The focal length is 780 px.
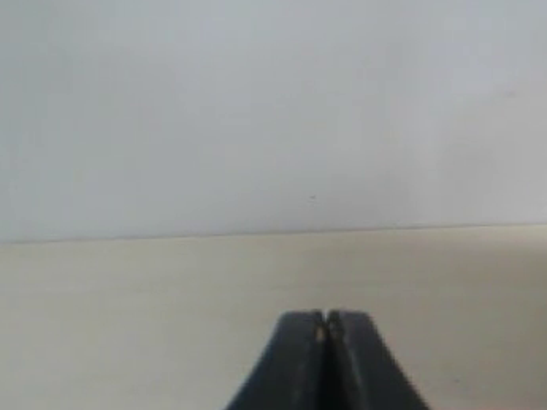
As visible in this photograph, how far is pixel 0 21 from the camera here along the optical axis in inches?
25.63

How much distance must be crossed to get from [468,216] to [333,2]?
9.01 inches

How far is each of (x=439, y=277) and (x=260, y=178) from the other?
183mm

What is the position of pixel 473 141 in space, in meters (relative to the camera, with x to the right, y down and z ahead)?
(0.173, -0.055, 0.665)

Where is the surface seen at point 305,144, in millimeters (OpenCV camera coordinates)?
(28, -53, 678)

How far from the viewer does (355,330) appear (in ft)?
0.362

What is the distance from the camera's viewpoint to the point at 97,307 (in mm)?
618

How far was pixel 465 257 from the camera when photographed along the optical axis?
2.116 ft

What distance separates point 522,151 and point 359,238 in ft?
0.532

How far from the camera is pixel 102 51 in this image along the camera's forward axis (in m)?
0.655

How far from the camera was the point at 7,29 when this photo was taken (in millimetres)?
653

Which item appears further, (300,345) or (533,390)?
(533,390)

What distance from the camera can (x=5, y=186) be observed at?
28.26 inches

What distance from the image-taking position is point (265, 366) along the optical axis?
9.8 centimetres

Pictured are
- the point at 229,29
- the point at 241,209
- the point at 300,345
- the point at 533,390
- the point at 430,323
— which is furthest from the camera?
the point at 241,209

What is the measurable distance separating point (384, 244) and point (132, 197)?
23.0 cm

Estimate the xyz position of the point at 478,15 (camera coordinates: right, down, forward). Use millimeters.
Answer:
(166, -154, 617)

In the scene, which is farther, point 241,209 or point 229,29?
point 241,209

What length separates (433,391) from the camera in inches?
19.23

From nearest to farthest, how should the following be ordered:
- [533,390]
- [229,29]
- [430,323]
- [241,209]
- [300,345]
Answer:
[300,345] < [533,390] < [430,323] < [229,29] < [241,209]

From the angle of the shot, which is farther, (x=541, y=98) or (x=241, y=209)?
(x=241, y=209)

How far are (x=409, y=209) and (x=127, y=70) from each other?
275mm

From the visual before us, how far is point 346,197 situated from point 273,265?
94 mm
